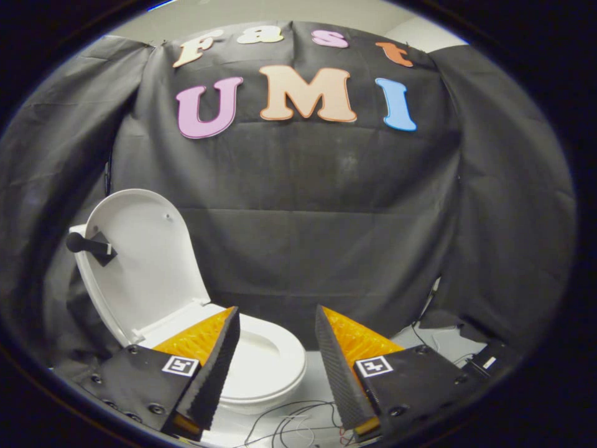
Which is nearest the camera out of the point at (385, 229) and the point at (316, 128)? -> I'd say the point at (316, 128).
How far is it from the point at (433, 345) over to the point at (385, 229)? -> I'd say 72.5 centimetres.
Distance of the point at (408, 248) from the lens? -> Somewhere near 74.5 centimetres.
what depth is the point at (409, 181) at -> About 69.8 centimetres from the camera.
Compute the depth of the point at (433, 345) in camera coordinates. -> Looks like 65.0 centimetres.
